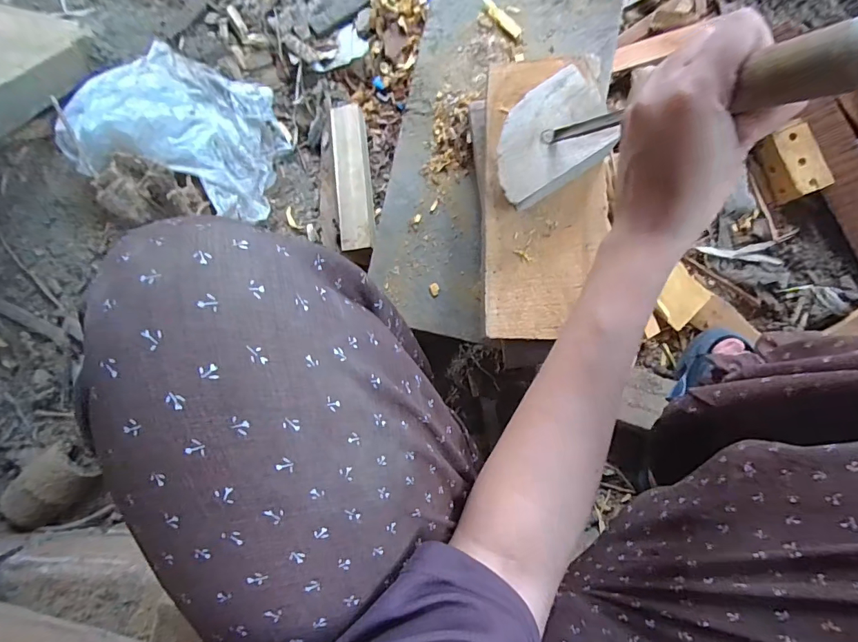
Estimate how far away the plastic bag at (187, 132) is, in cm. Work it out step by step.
Opposite edges: (61, 111), (274, 182)
Physical size ≈ 30.9 cm
Size in the image = √((274 − 61)² + (182 − 111)²) = 225 px
Focal length ≈ 430 px
Distance = focal length × physical size / size in the image = 430 × 30.9 / 225 = 59.1 cm
